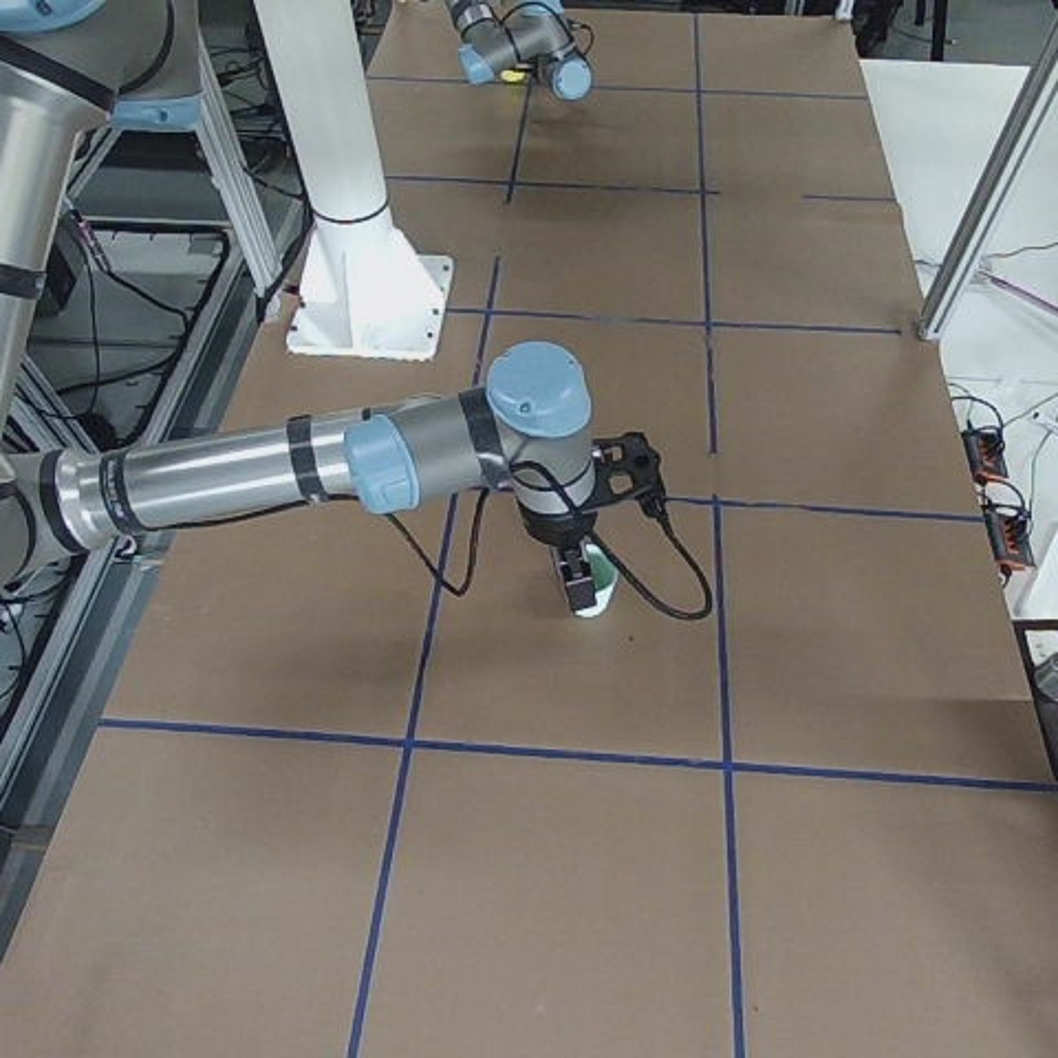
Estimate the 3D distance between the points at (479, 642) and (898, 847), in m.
0.569
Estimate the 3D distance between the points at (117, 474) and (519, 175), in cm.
126.1
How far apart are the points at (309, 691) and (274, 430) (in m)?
0.453
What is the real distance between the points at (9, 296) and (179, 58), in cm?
24.3
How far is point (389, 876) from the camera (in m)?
0.933
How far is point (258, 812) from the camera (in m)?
0.973
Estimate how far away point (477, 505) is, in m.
1.226
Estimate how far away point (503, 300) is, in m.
1.500
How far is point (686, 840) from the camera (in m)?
0.956
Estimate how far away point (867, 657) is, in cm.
109.0
